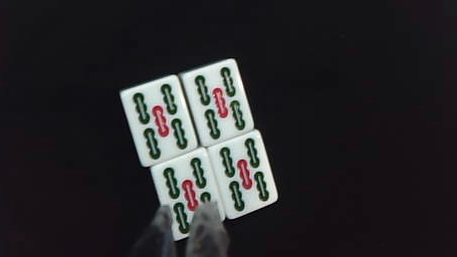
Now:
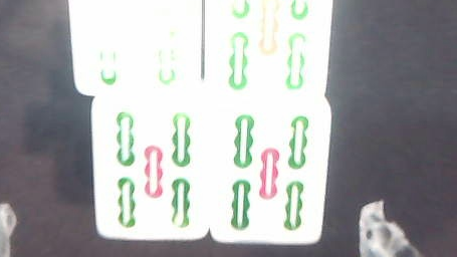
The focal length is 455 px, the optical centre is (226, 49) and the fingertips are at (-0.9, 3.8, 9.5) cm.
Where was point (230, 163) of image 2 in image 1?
[225, 175]
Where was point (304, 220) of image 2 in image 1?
[269, 192]
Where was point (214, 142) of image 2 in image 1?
[214, 167]
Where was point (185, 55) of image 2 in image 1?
[187, 130]
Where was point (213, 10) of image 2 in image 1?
[193, 104]
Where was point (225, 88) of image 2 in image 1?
[210, 139]
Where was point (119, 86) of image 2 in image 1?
[161, 156]
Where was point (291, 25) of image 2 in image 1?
[230, 99]
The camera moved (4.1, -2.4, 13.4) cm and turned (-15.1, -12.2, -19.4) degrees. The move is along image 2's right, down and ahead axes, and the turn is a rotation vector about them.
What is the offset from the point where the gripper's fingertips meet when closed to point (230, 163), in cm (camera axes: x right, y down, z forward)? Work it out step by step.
Match in image 1: (225, 175)
Lens distortion: small
With the camera's turn undone = (225, 175) rotated by (15.1, 12.2, 19.4) degrees = (299, 64)
Parallax in y = 64 - 163 = -99 px
Pixels from centre = 64 - 49 = 15 px
Depth = (focal length * move down - pixels from centre * move ahead) / parallax = (455 * (-2.4) - 15 * 13.4) / (-99) = (-1092 - 201) / (-99) = -1293 / (-99) = 13.1 cm
Right of the camera = (x - centre x) * depth / focal length = (230 - 226) * 13.1 / 455 = 0.1 cm
Down from the camera = (y - centre y) * depth / focal length = (163 - 49) * 13.1 / 455 = 3.3 cm
Offset = (right, down, depth) - fingertips = (0.1, 3.3, 13.1) - (-0.9, 3.8, 9.5) = (1.0, -0.5, 3.6) cm
If I closed now, would that point be between the fingertips? no
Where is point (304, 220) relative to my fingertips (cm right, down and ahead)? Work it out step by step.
Match in image 1: (269, 192)
Lens distortion: small
With the camera's turn undone = (269, 192) rotated by (15.1, 12.2, 19.4) degrees = (334, 94)
Parallax in y = 94 - 220 = -126 px
Pixels from centre = 94 - 49 = 45 px
Depth = (focal length * move down - pixels from centre * move ahead) / parallax = (455 * (-2.4) - 45 * 13.4) / (-126) = (-1092 - 603) / (-126) = -1695 / (-126) = 13.5 cm
Right of the camera = (x - centre x) * depth / focal length = (304 - 226) * 13.5 / 455 = 2.3 cm
Down from the camera = (y - centre y) * depth / focal length = (220 - 49) * 13.5 / 455 = 5.1 cm
Offset = (right, down, depth) - fingertips = (2.3, 5.1, 13.5) - (-0.9, 3.8, 9.5) = (3.2, 1.3, 4.0) cm
If I closed now, would that point be between the fingertips? no
